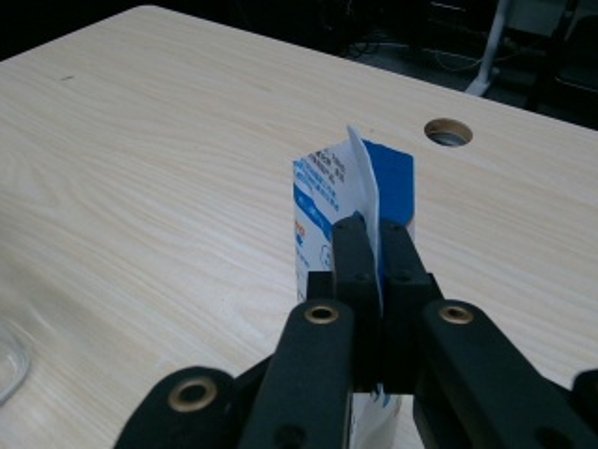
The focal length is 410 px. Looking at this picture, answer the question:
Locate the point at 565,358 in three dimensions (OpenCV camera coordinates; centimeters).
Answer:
(17.0, 8.6, 24.6)

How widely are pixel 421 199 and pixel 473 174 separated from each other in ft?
0.206

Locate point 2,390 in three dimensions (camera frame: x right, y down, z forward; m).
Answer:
(-0.179, 0.100, 0.259)

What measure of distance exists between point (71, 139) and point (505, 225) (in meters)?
0.425

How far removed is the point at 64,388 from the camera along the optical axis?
25.7cm

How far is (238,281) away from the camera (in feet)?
0.989

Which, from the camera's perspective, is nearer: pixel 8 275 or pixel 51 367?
pixel 51 367

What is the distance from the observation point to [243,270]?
1.010 feet

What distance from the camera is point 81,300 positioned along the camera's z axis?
0.983 feet

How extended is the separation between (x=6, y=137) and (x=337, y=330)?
0.494 m

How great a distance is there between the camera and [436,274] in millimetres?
294

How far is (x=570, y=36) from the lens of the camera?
1000 millimetres

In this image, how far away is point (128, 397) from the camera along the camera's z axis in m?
0.251

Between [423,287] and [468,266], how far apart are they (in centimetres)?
24.4

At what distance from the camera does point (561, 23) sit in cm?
90.8

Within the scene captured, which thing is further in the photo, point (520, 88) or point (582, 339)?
point (520, 88)

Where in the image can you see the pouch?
(359, 182)

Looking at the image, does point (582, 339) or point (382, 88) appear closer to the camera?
point (582, 339)
